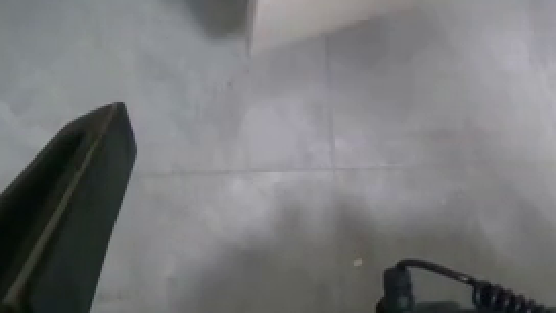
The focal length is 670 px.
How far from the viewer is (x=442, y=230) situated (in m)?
0.773

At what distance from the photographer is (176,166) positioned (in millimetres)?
766

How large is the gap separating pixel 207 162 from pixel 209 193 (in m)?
0.035

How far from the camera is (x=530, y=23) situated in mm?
834

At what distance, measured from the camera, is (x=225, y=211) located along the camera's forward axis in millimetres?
761

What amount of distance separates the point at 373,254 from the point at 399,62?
23.7cm

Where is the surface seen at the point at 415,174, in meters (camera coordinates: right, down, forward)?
(0.165, 0.022, 0.785)

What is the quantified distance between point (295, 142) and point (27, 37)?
0.323m

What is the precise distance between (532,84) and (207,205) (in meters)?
0.429

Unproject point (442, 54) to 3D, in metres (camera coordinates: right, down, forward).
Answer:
(0.205, -0.127, 0.817)

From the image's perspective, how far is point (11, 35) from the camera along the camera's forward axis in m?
0.770

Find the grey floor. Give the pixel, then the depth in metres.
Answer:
(293, 185), 0.773 metres

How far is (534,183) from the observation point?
793 mm

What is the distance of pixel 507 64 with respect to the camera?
82.1cm

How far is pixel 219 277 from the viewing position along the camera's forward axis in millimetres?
747
